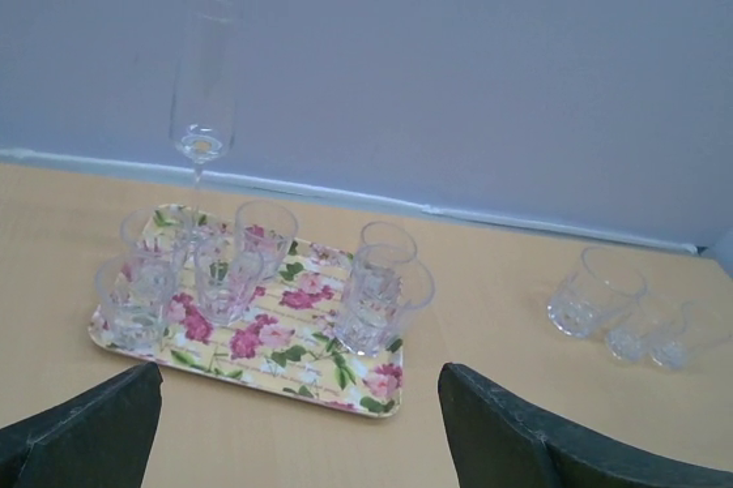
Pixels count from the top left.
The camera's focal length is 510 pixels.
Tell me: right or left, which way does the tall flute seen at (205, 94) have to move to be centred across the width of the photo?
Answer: right
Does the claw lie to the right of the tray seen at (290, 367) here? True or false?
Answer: true
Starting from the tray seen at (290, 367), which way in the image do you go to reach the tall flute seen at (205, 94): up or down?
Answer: up
